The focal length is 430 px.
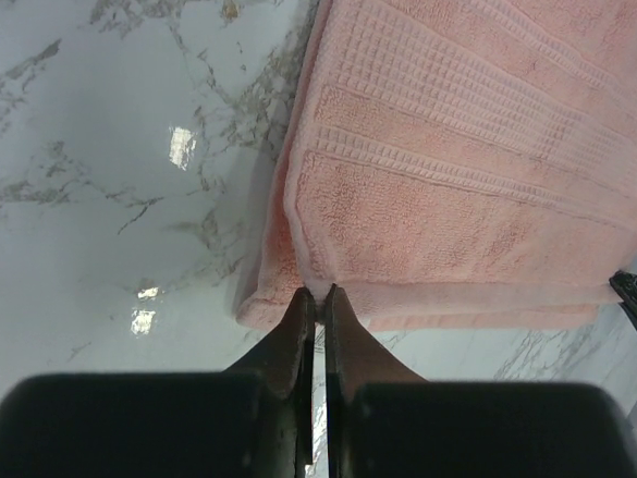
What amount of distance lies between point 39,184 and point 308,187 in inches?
3.21

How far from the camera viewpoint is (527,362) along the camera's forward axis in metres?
0.34

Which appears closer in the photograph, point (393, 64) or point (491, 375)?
point (393, 64)

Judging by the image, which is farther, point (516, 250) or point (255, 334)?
point (516, 250)

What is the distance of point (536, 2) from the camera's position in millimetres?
177

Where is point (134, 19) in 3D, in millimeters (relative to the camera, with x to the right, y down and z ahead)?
(-48, -57, 112)

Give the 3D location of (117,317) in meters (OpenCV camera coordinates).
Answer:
(-0.066, 0.026, 0.140)

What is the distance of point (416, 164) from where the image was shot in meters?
0.18

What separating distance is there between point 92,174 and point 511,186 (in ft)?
0.61

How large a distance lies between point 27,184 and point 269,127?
7.1cm

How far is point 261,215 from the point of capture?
15.4 cm

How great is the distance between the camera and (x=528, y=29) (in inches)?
7.11

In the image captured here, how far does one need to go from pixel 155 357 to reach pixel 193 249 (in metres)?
0.04

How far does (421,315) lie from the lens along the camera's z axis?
0.21 meters

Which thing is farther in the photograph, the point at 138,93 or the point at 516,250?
the point at 516,250

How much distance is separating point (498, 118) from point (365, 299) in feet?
0.33

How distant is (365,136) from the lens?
0.16 metres

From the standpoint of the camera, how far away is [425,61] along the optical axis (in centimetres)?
15.9

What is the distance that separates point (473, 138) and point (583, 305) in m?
0.23

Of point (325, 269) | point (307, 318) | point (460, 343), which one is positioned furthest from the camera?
point (460, 343)

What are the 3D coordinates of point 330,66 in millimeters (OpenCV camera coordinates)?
(4, -57, 141)

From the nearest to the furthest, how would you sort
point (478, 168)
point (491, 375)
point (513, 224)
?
1. point (478, 168)
2. point (513, 224)
3. point (491, 375)

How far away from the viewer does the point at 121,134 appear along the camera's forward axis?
4.74 inches
